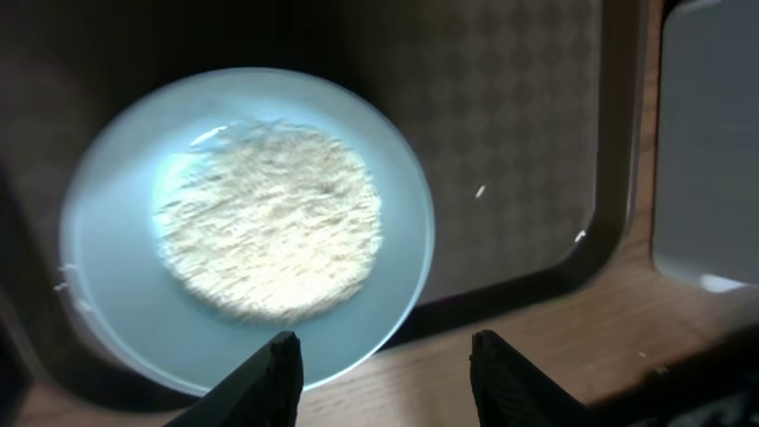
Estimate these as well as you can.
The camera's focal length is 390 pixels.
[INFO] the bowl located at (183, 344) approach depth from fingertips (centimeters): 3.8
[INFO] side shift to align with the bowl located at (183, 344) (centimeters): left 7.5
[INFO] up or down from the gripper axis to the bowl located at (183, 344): down
